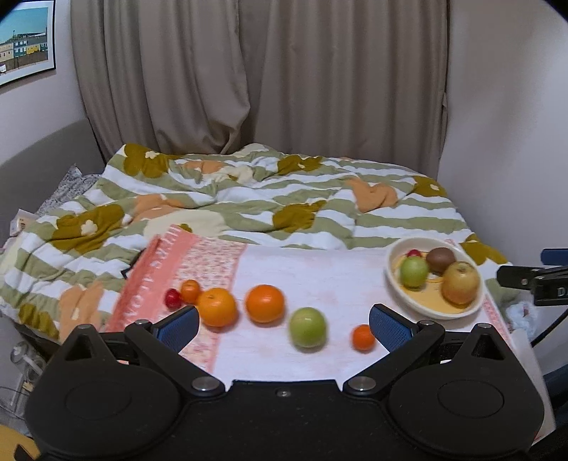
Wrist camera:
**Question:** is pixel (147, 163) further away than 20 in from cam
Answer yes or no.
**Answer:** yes

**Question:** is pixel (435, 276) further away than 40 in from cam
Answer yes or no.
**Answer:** no

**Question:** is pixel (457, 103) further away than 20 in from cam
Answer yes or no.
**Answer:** yes

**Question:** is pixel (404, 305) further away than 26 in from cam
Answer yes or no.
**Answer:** no

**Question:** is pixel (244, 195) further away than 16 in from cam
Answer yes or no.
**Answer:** yes

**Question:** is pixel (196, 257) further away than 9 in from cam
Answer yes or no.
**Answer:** yes

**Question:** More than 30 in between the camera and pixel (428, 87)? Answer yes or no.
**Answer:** yes

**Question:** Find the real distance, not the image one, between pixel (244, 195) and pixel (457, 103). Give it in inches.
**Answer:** approx. 46.1 in

